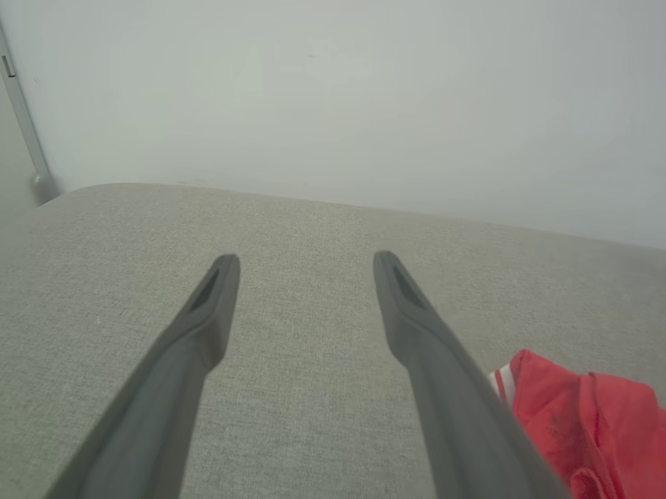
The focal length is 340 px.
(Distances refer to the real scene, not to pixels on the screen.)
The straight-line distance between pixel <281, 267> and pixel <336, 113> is 38 cm.
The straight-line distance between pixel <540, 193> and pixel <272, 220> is 53 cm.
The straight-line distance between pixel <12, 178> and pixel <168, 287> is 66 cm.
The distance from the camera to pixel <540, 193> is 65 cm.
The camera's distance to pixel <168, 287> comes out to 29 cm.
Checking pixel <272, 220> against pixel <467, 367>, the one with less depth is pixel <467, 367>.
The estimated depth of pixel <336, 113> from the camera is 60 cm.
